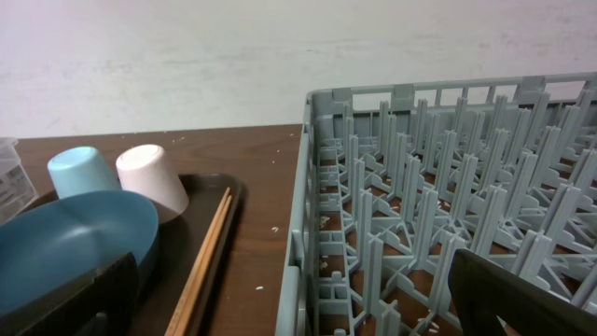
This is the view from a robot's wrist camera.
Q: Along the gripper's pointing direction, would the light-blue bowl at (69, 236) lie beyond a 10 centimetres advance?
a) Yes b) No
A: a
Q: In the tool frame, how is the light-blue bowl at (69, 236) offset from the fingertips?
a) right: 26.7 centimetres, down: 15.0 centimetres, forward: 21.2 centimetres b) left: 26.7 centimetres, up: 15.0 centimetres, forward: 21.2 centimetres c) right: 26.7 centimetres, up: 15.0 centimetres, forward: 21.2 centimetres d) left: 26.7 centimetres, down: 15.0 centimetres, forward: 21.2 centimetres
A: d
